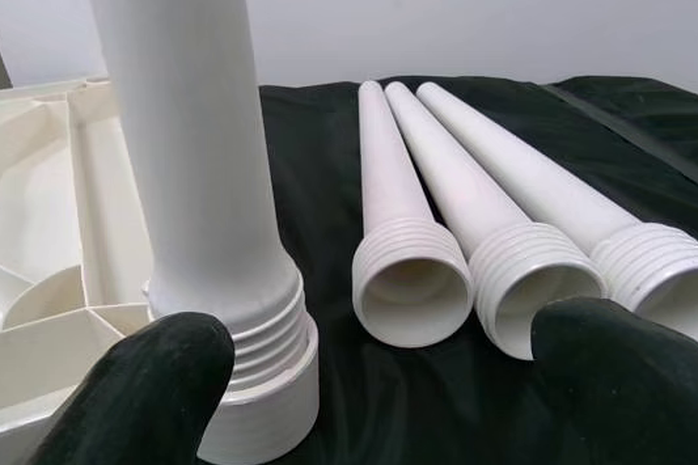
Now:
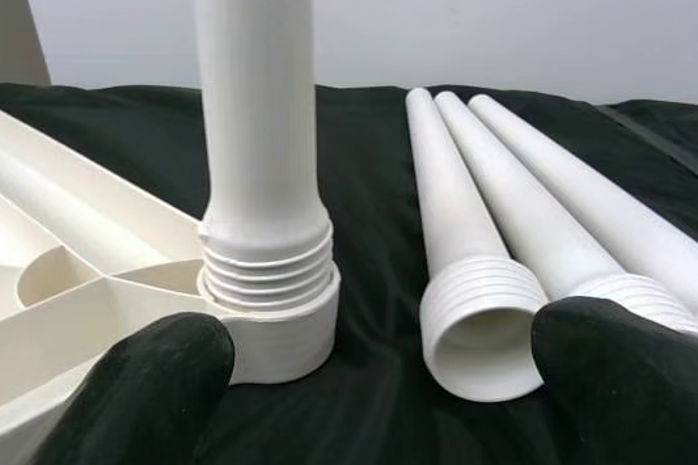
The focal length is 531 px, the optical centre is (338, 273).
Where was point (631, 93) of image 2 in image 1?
[574, 71]
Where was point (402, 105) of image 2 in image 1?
[355, 99]
